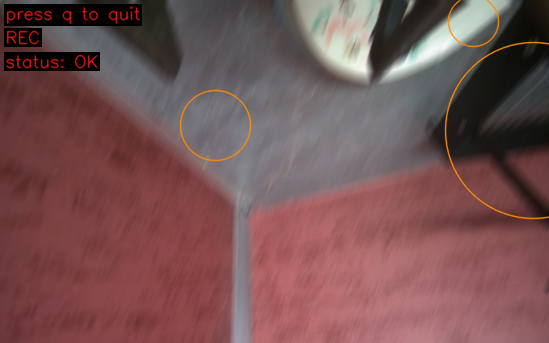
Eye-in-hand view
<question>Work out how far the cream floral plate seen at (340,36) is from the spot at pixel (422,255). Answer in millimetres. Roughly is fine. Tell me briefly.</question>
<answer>roughly 414 millimeters</answer>
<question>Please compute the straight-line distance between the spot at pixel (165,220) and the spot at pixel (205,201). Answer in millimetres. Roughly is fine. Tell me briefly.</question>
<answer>About 118 millimeters apart.</answer>
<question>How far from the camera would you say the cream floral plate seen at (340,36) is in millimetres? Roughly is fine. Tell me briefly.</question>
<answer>Roughly 189 millimeters.</answer>
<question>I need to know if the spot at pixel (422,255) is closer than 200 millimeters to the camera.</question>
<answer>No.</answer>
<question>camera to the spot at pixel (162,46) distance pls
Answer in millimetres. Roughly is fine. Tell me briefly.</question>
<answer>78 millimeters from the camera.</answer>
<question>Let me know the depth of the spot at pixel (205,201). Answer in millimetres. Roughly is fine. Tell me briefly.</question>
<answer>Approximately 440 millimeters.</answer>
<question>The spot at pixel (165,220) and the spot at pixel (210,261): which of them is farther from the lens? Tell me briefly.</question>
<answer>The spot at pixel (210,261) is further.</answer>
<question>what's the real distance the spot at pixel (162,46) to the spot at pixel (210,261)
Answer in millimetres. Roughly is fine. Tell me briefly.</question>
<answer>~407 millimeters</answer>
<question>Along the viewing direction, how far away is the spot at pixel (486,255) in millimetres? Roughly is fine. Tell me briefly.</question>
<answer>Estimated at 358 millimeters.</answer>
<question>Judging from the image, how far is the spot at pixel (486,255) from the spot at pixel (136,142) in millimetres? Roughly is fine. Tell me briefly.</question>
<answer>About 645 millimeters, straight-line.</answer>
